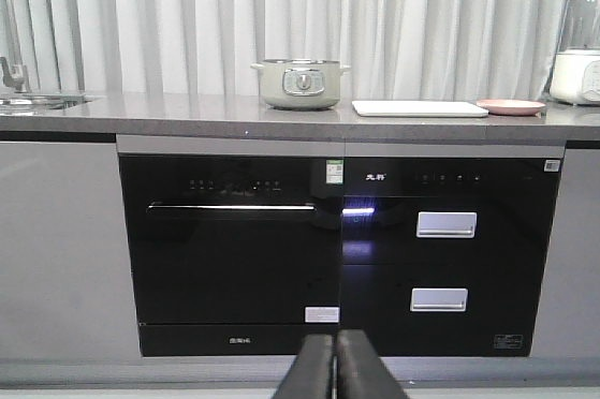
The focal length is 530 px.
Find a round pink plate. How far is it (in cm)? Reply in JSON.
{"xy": [511, 107], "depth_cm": 152.8}
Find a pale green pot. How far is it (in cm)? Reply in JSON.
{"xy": [301, 83], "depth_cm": 151.0}
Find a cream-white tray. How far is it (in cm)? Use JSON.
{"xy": [419, 108], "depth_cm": 157.2}
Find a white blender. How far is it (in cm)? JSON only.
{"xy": [588, 54], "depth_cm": 175.0}
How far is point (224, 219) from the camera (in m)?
1.451
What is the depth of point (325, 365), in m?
0.099
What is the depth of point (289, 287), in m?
1.539
